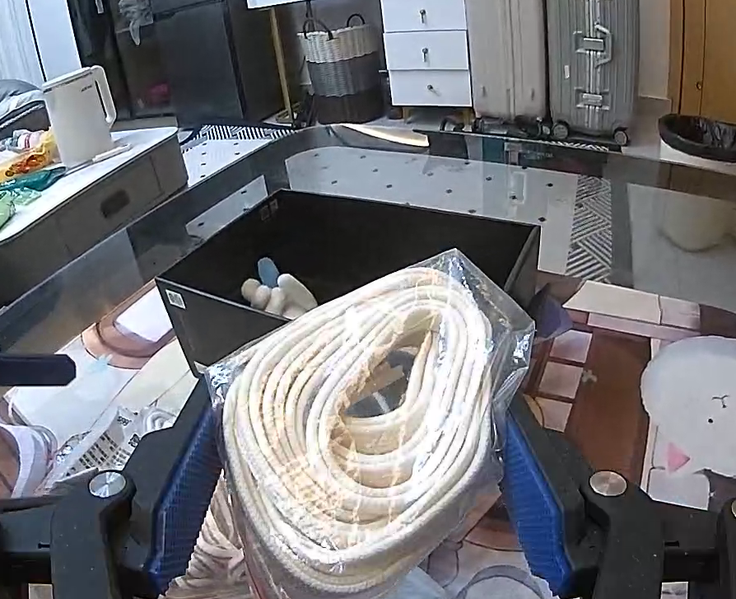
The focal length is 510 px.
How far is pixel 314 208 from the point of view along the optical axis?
12.77 inches

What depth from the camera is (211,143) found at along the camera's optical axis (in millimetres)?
2190

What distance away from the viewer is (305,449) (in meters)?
0.097

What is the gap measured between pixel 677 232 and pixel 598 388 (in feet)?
0.753

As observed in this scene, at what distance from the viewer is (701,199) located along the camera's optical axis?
0.443 m

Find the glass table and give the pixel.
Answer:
[704,203]

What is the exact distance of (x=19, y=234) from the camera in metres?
0.791

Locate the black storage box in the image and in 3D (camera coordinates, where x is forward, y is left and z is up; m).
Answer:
(349, 241), at (0.326, 0.012, 0.037)

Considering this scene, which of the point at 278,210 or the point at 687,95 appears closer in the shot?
the point at 278,210

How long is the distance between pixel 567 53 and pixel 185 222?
1621 mm

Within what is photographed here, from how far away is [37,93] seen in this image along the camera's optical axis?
5.285ft

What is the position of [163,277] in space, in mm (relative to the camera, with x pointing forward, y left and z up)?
(260, 111, 11)

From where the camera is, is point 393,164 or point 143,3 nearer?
point 393,164

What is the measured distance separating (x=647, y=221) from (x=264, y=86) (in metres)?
2.243

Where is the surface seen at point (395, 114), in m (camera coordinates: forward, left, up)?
(2.132, -0.125, 0.816)

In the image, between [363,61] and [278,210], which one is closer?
[278,210]

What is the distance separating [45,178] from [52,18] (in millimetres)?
2358

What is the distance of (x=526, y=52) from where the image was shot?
164.3 cm

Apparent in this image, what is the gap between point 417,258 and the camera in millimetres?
308
